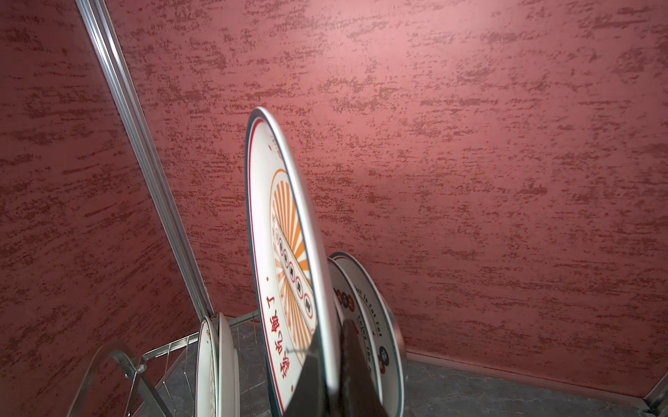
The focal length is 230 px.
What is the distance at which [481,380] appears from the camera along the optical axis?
1.890 feet

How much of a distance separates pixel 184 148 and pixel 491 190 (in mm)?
670

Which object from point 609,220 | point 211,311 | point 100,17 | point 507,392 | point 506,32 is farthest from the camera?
point 211,311

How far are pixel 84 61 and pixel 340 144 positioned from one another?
0.541 meters

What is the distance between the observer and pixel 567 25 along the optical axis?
31.7cm

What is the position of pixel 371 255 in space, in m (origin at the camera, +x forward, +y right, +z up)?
(0.552, 0.097, -0.115)

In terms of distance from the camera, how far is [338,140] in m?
0.458

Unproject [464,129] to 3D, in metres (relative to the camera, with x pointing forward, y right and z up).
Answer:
(0.396, 0.228, 0.116)

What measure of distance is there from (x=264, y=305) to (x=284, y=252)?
6.7cm

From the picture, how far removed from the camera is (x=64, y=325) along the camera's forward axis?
463 mm

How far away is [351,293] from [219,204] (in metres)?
0.491

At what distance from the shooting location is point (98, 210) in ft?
1.671

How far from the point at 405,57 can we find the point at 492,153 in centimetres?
21.1

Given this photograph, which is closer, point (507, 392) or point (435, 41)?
point (435, 41)

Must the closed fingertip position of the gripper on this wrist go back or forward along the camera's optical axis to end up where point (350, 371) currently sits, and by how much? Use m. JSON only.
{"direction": "back", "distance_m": 0.027}

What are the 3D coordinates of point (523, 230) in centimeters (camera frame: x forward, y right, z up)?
(44.4, 36.6, -4.9)

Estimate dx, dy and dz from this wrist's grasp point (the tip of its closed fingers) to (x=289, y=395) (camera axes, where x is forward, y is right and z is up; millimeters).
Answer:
(-33, -10, 3)

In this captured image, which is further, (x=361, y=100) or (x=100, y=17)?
(x=100, y=17)

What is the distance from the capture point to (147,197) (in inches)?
24.05

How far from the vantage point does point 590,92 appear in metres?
0.340

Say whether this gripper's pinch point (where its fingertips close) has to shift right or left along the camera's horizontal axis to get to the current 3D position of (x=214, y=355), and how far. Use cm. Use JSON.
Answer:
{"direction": "left", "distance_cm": 11.0}

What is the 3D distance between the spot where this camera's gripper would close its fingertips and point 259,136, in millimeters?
122

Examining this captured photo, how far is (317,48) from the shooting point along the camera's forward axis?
401mm

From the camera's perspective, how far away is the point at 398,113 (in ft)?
1.346

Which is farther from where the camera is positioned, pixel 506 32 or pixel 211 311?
pixel 211 311

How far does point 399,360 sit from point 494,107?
376 millimetres

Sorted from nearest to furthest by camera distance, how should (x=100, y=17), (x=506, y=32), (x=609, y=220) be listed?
(x=506, y=32) < (x=609, y=220) < (x=100, y=17)
